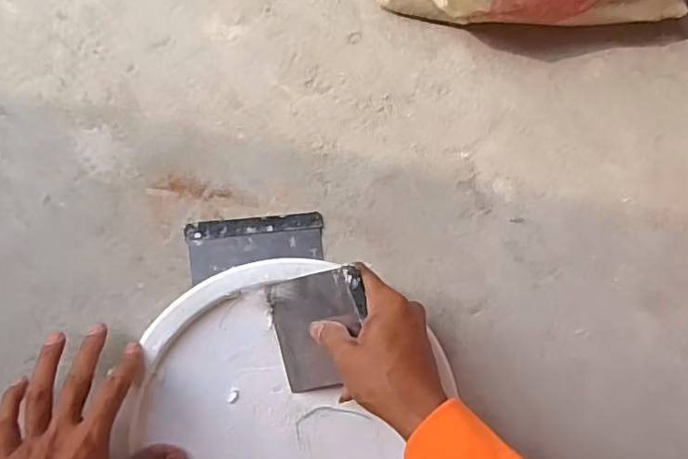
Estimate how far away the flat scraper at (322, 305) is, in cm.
49.3
